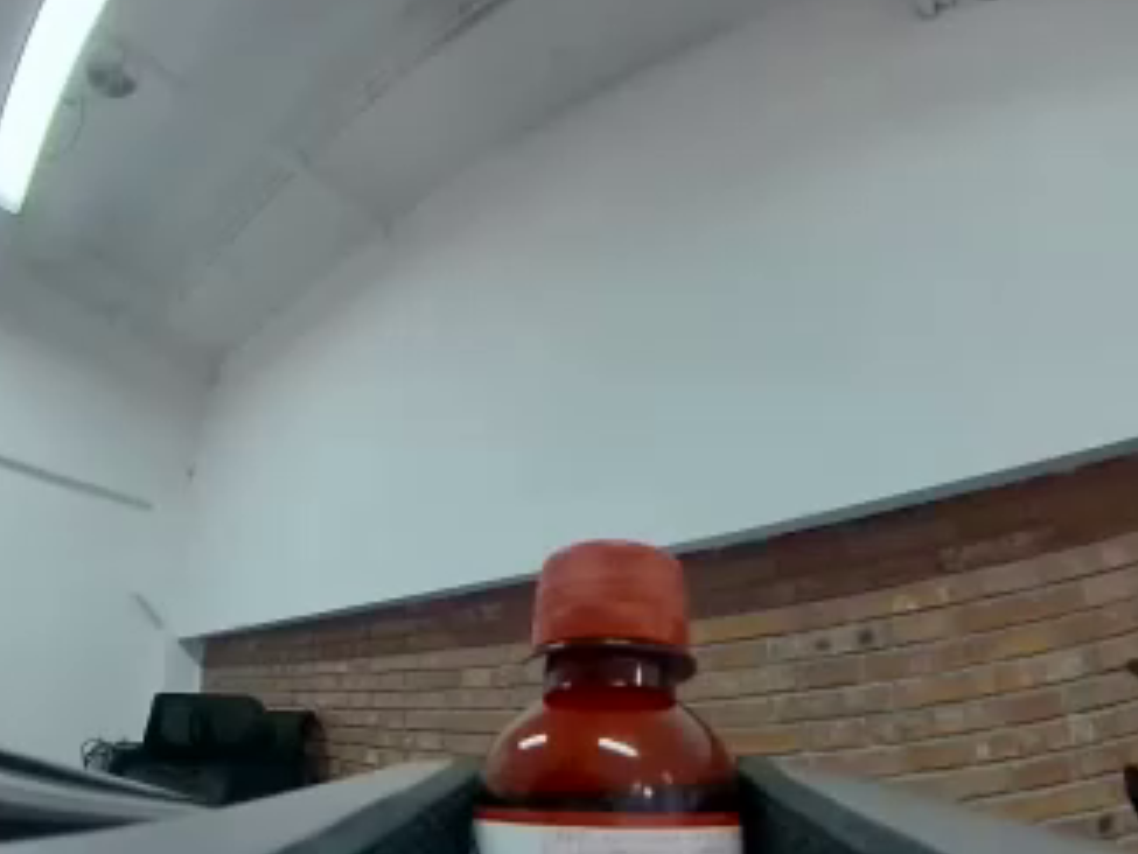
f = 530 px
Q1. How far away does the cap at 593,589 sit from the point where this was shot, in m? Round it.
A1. Somewhere near 0.10 metres.

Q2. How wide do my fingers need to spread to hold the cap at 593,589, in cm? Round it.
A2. Just about 2 centimetres.

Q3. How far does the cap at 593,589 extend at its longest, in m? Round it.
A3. I'd put the cap at 593,589 at 0.03 metres.

